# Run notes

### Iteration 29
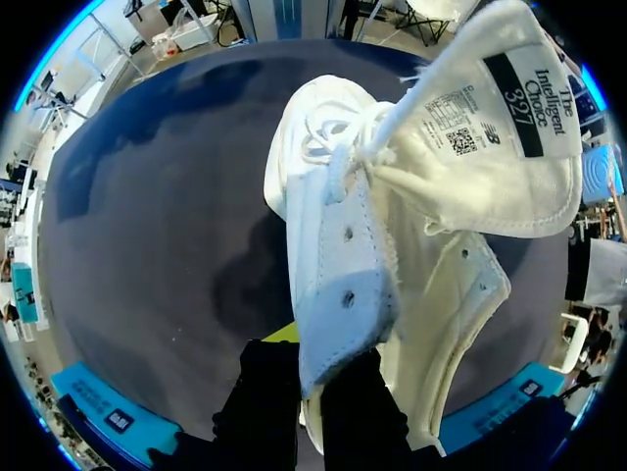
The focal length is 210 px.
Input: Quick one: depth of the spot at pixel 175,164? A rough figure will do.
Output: Looking through the camera, the spot at pixel 175,164 is about 21 centimetres away.
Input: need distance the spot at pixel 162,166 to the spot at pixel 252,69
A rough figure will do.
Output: A straight line from the spot at pixel 162,166 to the spot at pixel 252,69 would be 19 centimetres long.
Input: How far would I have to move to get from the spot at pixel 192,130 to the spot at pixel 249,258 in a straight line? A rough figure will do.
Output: The spot at pixel 192,130 and the spot at pixel 249,258 are 19 centimetres apart.
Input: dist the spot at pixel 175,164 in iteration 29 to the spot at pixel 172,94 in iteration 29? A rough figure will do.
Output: The Euclidean distance from the spot at pixel 175,164 in iteration 29 to the spot at pixel 172,94 in iteration 29 measures 15 centimetres.

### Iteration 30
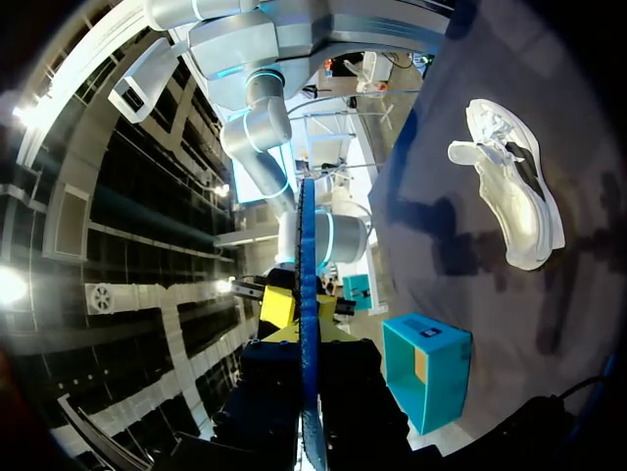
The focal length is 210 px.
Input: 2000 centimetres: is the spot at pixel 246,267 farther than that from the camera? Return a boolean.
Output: False
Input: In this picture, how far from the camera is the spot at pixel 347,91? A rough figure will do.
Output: The distance between the camera and the spot at pixel 347,91 comes out to 238 centimetres.
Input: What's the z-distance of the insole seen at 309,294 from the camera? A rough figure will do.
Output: The camera is separated from the insole seen at 309,294 by 8 centimetres.
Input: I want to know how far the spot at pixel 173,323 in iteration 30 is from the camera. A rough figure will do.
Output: The spot at pixel 173,323 in iteration 30 lies at roughly 409 centimetres from the camera.
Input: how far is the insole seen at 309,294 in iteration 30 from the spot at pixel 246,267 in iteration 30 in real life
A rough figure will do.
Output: The estimated distance from the insole seen at 309,294 in iteration 30 to the spot at pixel 246,267 in iteration 30 is 753 centimetres.
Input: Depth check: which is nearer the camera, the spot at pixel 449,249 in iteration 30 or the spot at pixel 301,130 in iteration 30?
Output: For the spot at pixel 449,249 in iteration 30 versus the spot at pixel 301,130 in iteration 30, closer to the camera is the spot at pixel 449,249 in iteration 30.
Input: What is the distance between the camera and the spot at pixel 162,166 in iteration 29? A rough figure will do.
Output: The camera sees the spot at pixel 162,166 in iteration 29 at a depth of 21 centimetres.
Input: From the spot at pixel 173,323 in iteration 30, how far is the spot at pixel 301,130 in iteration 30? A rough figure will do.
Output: The straight-line distance between the spot at pixel 173,323 in iteration 30 and the spot at pixel 301,130 in iteration 30 is 528 centimetres.
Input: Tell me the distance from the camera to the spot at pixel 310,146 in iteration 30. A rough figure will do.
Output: The estimated depth of the spot at pixel 310,146 in iteration 30 from the camera is 346 centimetres.
